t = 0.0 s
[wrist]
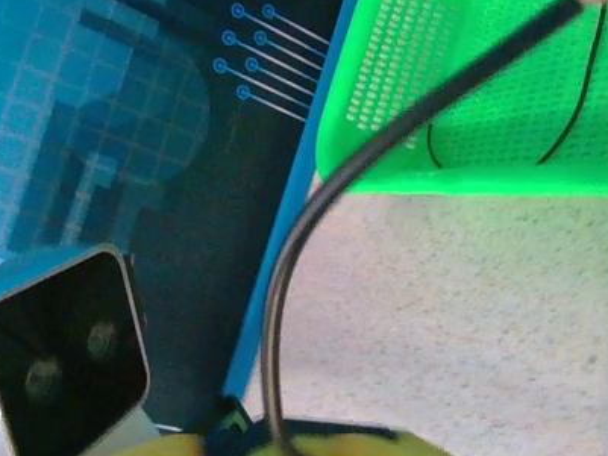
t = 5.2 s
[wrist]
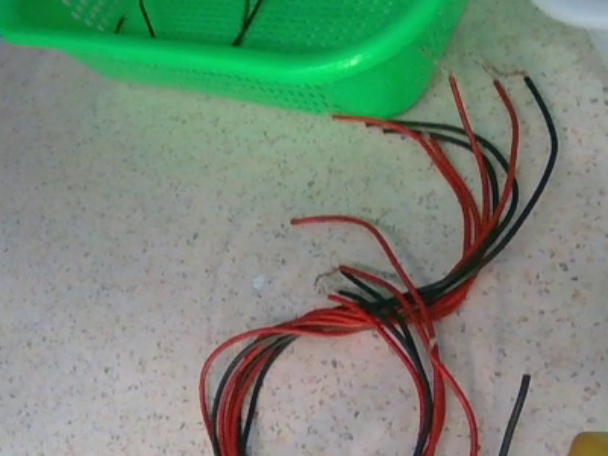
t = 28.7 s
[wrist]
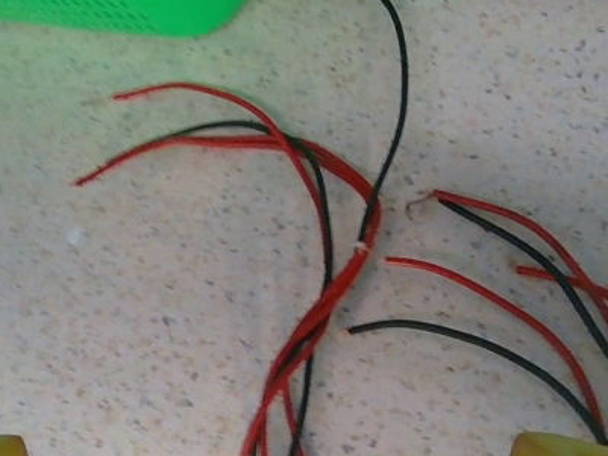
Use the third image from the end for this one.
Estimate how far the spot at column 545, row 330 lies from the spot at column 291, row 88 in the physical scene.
around 49.7 cm
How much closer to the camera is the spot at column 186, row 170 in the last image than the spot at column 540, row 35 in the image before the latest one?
7.2 cm
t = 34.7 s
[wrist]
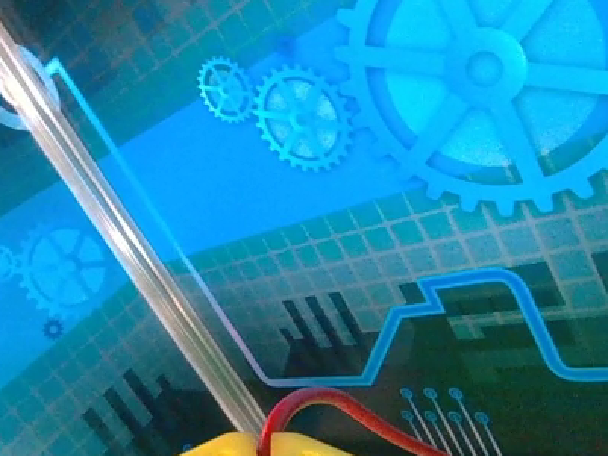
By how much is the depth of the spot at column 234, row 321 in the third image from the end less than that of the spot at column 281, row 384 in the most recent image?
59.7 cm
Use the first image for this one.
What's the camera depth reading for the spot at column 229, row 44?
around 73.5 cm
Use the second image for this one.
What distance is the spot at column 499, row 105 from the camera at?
around 35.2 cm
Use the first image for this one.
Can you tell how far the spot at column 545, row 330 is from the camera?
around 38.4 cm
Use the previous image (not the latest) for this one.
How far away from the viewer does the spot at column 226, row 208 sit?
around 27.7 cm
